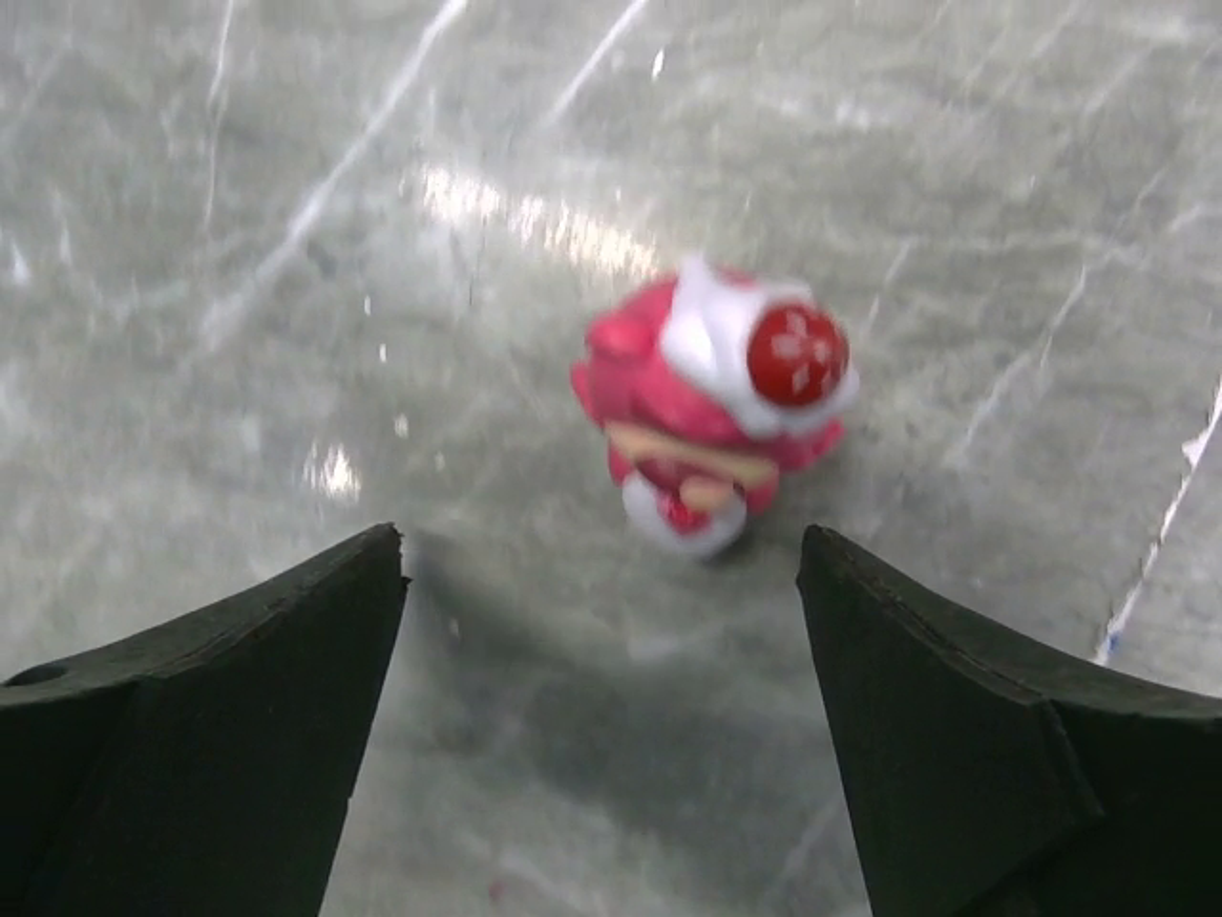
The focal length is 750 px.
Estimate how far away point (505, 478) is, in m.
0.16
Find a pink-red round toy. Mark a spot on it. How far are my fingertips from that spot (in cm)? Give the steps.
Where the fingertips would meet: pixel (598, 548), depth: about 14.9 cm
Pink-red round toy: pixel (718, 381), depth: about 9.2 cm
Ahead = object depth - fingertip depth = 9.2 - 14.9 = -5.7 cm
Right of the fingertips: about 1.7 cm
Down from the fingertips: about -2.8 cm
Distance = sqrt(ahead^2 + right^2 + down^2) = sqrt((-5.7)^2 + 1.7^2 + (-2.8)^2) = 6.6 cm
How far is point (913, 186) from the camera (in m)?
0.14
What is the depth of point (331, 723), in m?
0.12
